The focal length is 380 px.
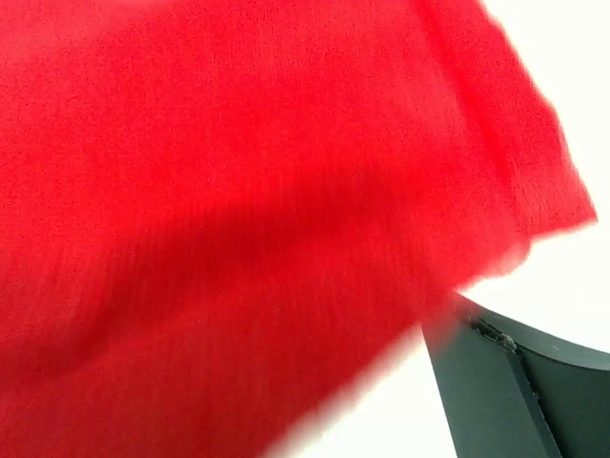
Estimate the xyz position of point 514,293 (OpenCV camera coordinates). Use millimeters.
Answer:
(133, 40, 242)

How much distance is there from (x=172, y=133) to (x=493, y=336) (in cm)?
16.3

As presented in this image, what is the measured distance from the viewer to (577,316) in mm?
232

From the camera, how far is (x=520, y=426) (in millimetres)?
78

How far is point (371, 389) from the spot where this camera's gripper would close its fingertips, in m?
0.142

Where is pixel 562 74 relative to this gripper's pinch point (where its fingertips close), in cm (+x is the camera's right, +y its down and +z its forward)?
(17.4, -13.0, 10.4)

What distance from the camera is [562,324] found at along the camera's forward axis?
233mm

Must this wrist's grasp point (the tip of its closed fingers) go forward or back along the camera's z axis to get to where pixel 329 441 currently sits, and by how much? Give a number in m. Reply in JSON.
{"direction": "forward", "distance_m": 0.108}

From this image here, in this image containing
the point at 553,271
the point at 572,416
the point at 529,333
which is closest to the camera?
the point at 572,416

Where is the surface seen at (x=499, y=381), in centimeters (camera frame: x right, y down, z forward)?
(4.4, 3.5, 8.6)

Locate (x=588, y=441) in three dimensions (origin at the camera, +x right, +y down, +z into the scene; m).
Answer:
(0.047, 0.035, 0.062)

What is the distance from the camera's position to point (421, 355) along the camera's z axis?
24.9 centimetres

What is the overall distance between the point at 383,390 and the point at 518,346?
19.0 centimetres

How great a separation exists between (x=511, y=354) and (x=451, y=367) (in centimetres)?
3.8

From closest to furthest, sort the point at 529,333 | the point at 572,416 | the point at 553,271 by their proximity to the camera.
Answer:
1. the point at 572,416
2. the point at 529,333
3. the point at 553,271

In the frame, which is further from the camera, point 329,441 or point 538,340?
point 329,441

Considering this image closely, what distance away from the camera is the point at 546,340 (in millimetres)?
87

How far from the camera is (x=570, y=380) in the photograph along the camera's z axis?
0.207 ft

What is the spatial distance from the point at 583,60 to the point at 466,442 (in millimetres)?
267

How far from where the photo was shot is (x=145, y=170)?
0.578 ft

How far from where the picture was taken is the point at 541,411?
0.071 m

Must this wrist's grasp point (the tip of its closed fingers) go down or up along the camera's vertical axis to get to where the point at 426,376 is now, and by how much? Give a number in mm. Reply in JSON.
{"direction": "down", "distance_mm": 73}

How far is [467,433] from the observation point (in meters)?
0.105

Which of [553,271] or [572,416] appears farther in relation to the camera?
[553,271]

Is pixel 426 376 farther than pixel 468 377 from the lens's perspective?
Yes

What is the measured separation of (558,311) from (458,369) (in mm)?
169

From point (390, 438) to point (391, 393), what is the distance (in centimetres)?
2.9
